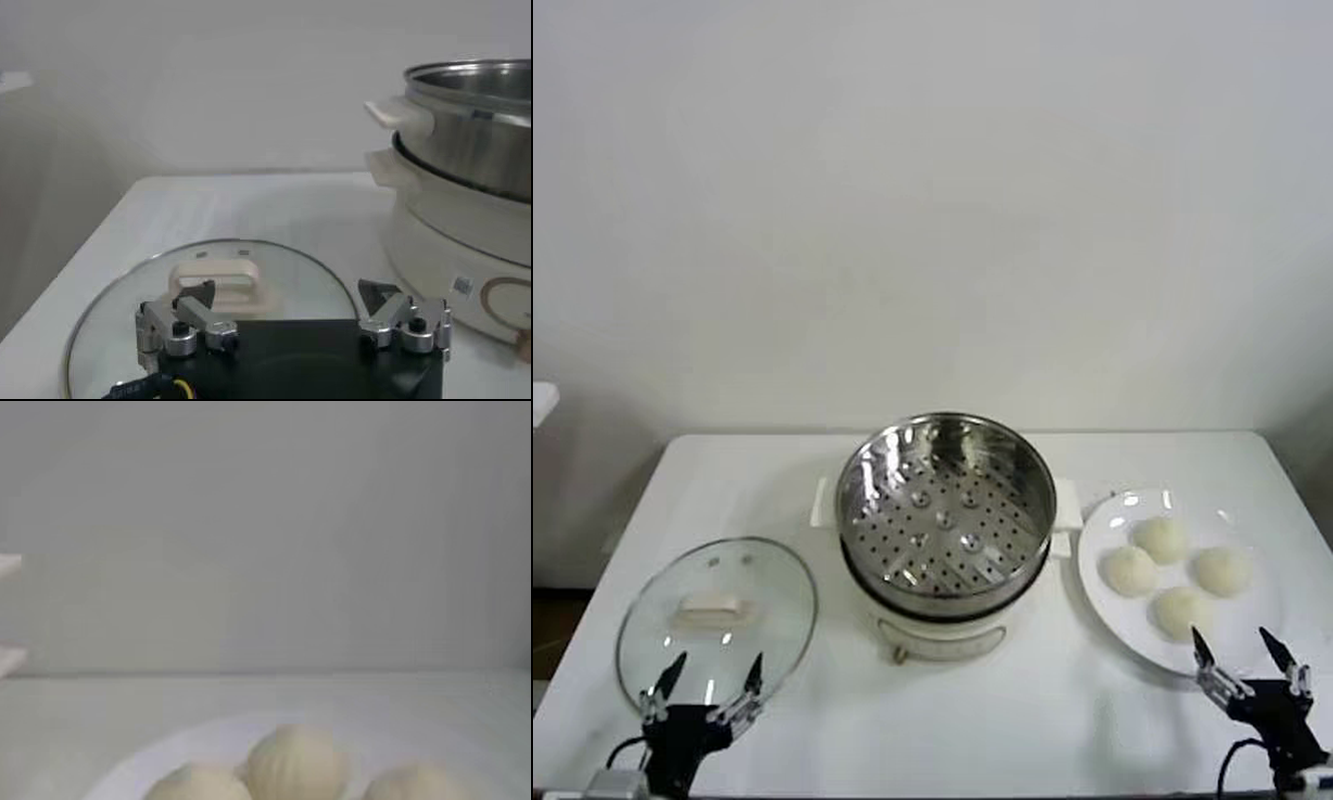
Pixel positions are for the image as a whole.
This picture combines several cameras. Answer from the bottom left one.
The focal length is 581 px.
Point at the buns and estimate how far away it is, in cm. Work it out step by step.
Position in the image: (294, 771)
Edge pixels: (245, 764), (348, 778)
Apparent span = √((348 - 245)² + (778 - 764)²) = 104 px
Actual span ≈ 7.5 cm
Depth = focal length × actual span / apparent span = 581 × 7.5 / 104 = 41.9 cm
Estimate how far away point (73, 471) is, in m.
0.578
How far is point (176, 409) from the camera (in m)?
0.554
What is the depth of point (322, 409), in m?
0.553
